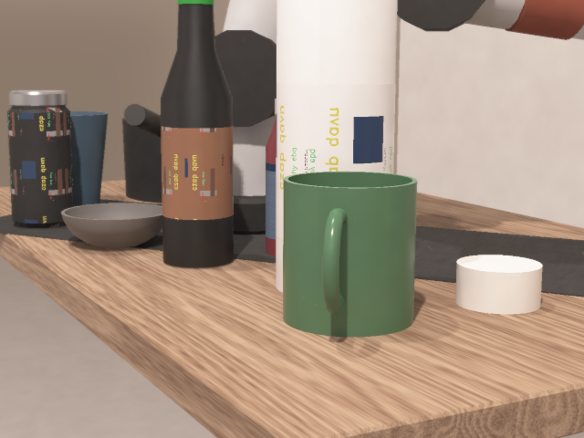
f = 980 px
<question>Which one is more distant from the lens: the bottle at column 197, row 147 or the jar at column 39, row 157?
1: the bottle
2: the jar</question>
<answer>2: the jar</answer>
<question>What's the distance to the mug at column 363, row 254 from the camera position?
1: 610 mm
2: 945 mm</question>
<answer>1: 610 mm</answer>
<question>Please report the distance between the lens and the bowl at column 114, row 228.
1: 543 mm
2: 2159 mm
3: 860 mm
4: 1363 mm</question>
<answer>3: 860 mm</answer>
